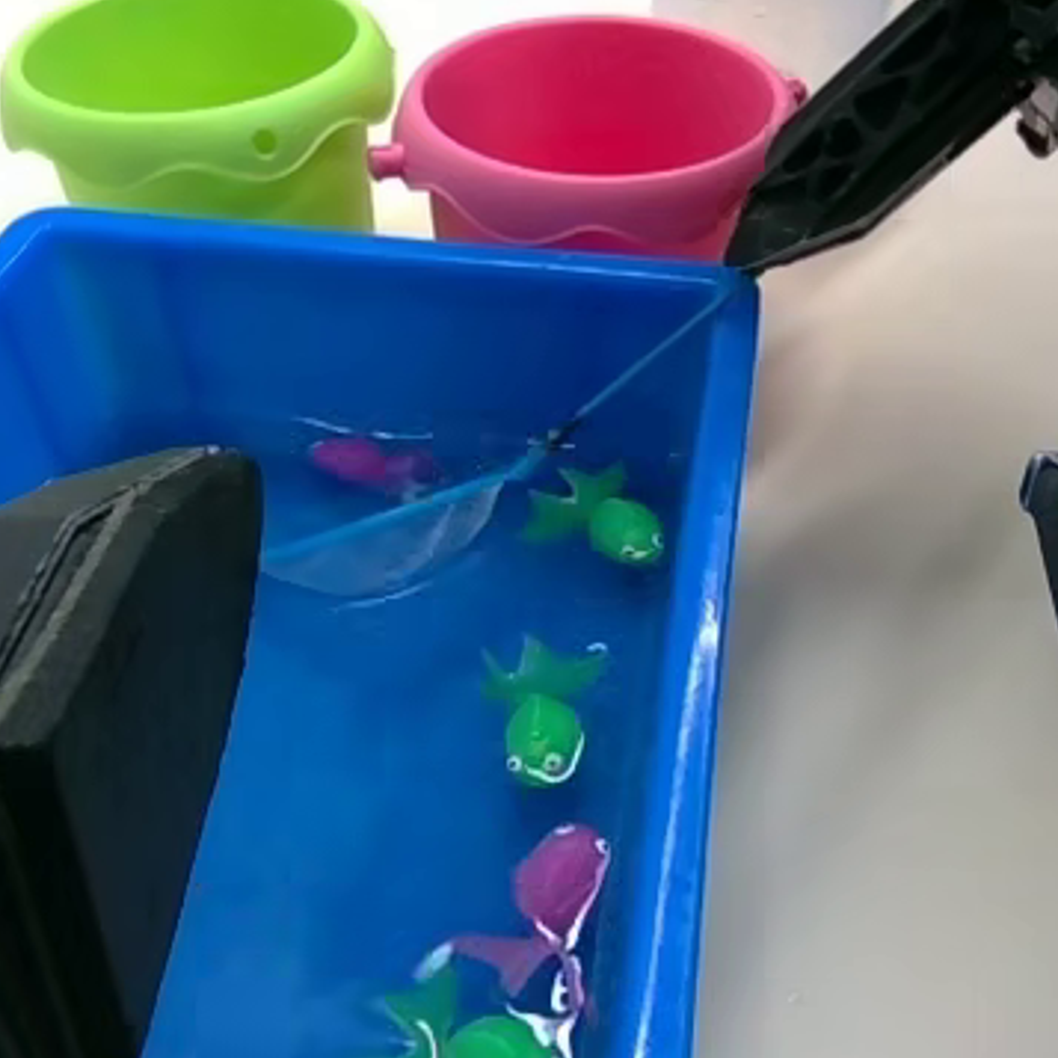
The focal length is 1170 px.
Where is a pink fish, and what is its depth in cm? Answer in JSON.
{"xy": [354, 460], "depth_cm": 30.9}
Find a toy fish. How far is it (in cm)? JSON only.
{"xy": [546, 736], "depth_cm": 24.0}
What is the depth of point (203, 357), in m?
0.306
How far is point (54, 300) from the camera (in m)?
0.295
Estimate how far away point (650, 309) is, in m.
0.269
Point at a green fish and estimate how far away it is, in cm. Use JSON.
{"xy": [623, 529], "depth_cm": 28.3}
